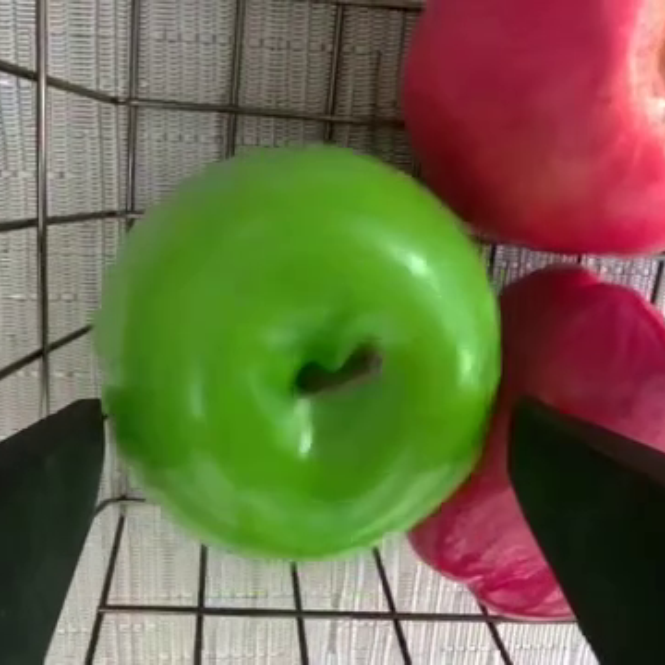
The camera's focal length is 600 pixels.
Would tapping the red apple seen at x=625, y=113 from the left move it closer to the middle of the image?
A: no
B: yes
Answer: A: no
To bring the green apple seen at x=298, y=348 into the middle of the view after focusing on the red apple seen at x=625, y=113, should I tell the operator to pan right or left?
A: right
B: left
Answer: B: left
